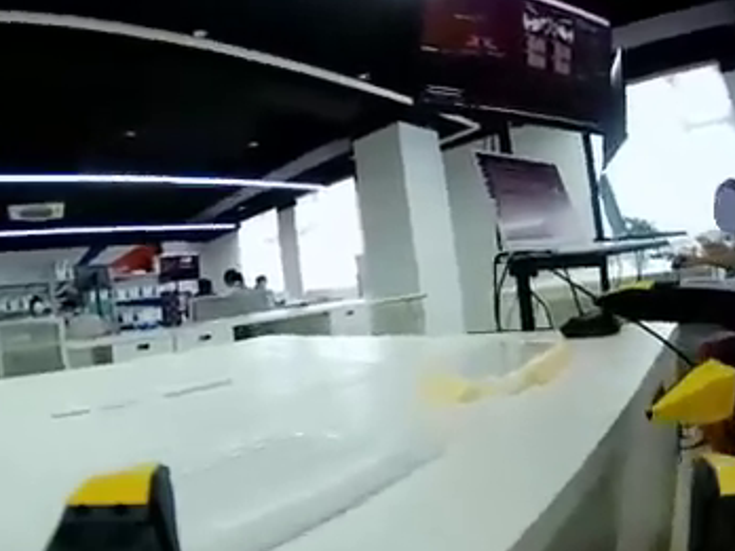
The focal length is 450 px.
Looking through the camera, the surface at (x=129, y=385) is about 0.70 m away.
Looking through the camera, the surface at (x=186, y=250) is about 6.13 m away.
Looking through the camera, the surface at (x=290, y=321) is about 3.39 m away.
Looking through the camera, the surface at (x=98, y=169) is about 4.54 m away.
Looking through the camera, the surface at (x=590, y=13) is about 0.93 m away.
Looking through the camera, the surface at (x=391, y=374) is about 0.59 m away.
